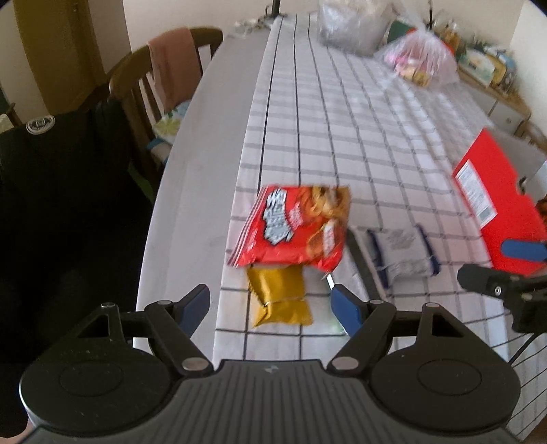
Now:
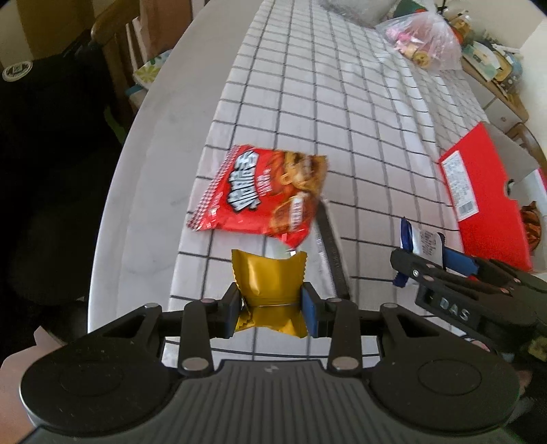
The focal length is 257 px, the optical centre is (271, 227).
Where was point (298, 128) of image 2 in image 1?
[318, 163]
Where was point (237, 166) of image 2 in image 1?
[268, 204]
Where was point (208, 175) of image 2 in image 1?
[242, 215]
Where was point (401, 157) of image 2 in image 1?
[417, 177]
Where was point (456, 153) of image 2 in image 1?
[468, 163]
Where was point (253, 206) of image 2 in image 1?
[288, 238]
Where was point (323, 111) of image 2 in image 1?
[339, 144]
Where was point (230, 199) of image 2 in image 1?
[265, 234]
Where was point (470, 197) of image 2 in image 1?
[487, 203]
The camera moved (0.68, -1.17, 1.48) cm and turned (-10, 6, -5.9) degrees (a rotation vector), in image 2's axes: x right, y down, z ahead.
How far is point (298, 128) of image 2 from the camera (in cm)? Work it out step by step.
In image 1: (318, 163)
Lens distortion: too large to triangulate
Estimated depth ≈ 28.8 cm
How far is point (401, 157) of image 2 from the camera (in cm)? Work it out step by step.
In image 1: (417, 177)
Lens distortion: too large to triangulate
Estimated depth ≈ 31.2 cm
